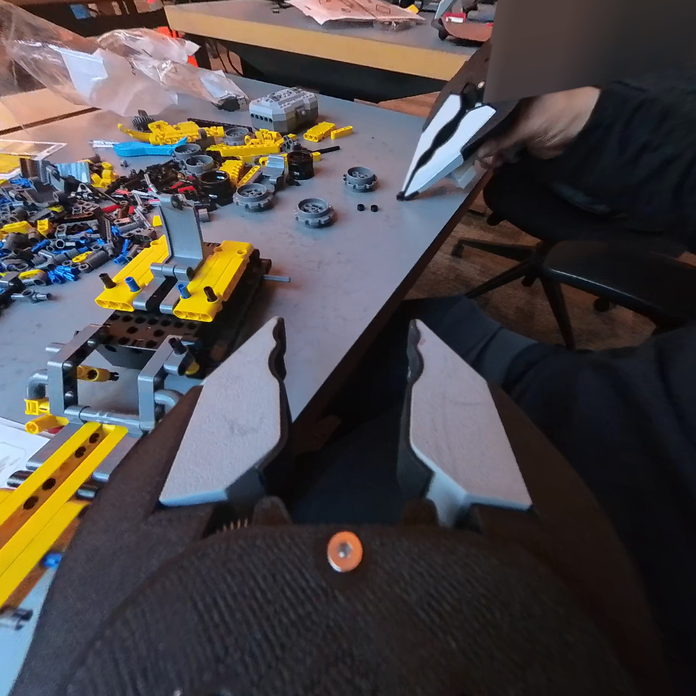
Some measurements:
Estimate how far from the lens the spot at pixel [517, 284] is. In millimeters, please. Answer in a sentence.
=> The spot at pixel [517, 284] sits 1212 mm from the camera.
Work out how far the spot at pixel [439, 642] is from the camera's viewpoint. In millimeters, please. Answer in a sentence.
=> In camera coordinates, the spot at pixel [439, 642] has a depth of 41 mm.
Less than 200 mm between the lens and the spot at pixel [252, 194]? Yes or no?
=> No.
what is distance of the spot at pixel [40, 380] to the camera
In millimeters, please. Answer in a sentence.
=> From the lens, the spot at pixel [40, 380] is about 146 mm away.
